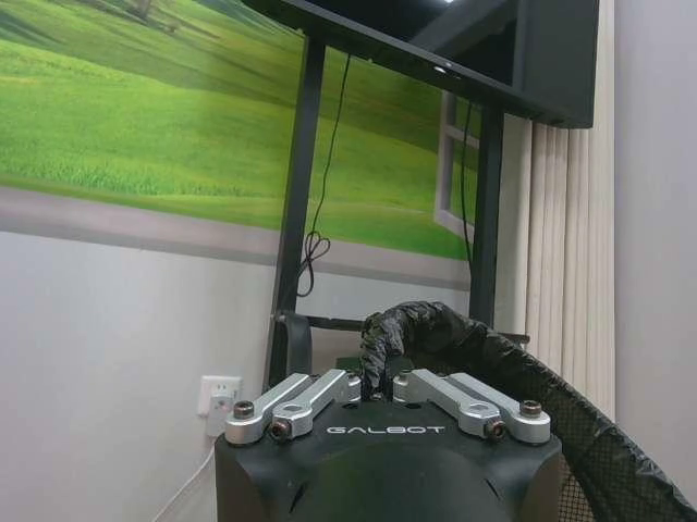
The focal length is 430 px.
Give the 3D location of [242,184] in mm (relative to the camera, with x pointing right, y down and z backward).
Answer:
(-243, -188, -983)

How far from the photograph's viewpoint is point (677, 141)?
1.165 meters

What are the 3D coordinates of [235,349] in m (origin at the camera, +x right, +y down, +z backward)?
(-0.250, 0.186, -0.953)

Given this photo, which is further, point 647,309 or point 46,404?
point 647,309

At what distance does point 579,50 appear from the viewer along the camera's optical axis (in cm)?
111.1

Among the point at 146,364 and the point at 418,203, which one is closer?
the point at 146,364

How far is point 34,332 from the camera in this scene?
812mm

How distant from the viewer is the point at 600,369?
3.888 feet

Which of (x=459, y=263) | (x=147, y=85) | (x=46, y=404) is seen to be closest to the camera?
(x=46, y=404)

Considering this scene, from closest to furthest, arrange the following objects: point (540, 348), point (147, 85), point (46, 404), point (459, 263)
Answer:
1. point (46, 404)
2. point (147, 85)
3. point (540, 348)
4. point (459, 263)

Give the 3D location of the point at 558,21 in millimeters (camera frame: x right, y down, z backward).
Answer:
(532, -622, -1079)

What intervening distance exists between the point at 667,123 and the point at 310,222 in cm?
104.0

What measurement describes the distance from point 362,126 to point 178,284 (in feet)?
1.965

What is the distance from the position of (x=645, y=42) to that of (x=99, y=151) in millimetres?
1521

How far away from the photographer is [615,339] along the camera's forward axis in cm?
124.8

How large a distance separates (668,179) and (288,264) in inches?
42.32

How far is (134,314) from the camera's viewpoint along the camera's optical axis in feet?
2.888

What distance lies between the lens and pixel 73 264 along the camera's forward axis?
0.844 metres

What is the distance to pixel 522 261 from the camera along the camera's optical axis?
1120 millimetres

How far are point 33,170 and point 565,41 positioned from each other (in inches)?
49.48

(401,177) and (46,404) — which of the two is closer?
(46,404)

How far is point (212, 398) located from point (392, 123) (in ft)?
2.677

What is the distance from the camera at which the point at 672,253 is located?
3.750 ft
